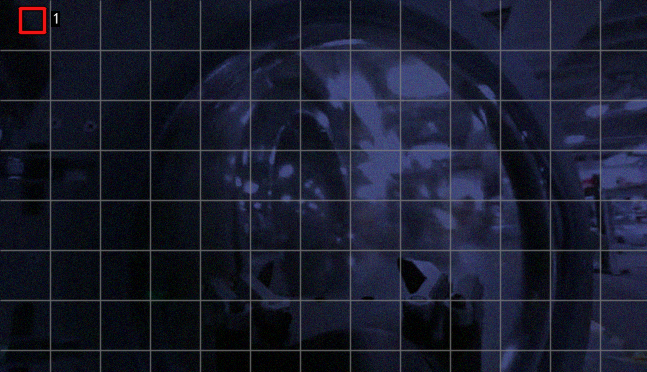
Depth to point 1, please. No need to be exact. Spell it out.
twenty-three centimetres
